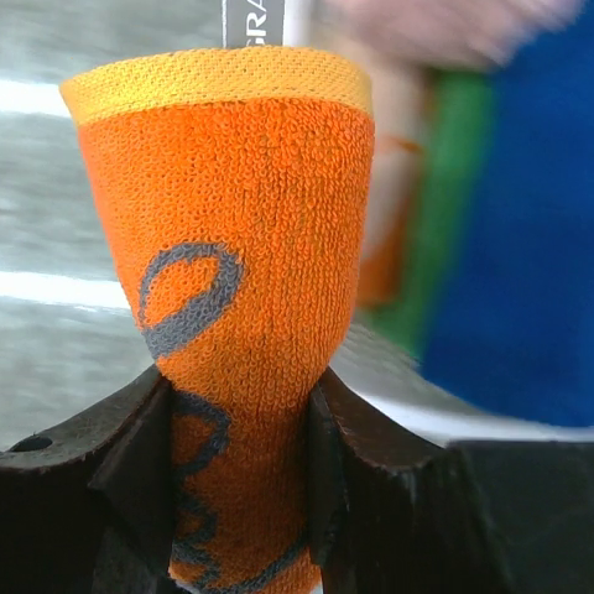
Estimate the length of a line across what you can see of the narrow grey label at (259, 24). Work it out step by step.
Physical span ≈ 1.5 cm
Edge pixels: (223, 24), (284, 24)
Span in pixels = 284 − 223 = 61 px
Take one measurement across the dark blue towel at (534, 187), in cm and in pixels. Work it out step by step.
Physical span ≈ 13.2 cm
Edge pixels: (534, 43), (534, 418)
Span in pixels = 418 − 43 = 375 px
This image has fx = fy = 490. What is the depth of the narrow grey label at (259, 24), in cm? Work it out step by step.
Depth = focal length × physical span / span in pixels = 490 × 1.5 / 61 = 12.0 cm
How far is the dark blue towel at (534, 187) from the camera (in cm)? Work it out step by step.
Depth = focal length × physical span / span in pixels = 490 × 13.2 / 375 = 17.2 cm
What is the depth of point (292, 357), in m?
0.103
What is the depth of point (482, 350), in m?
0.194
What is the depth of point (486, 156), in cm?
19.2
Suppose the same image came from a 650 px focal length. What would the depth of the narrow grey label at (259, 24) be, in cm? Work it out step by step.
Depth = focal length × physical span / span in pixels = 650 × 1.5 / 61 = 16.0 cm
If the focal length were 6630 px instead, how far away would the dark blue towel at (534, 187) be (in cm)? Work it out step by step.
Depth = focal length × physical span / span in pixels = 6630 × 13.2 / 375 = 233.4 cm
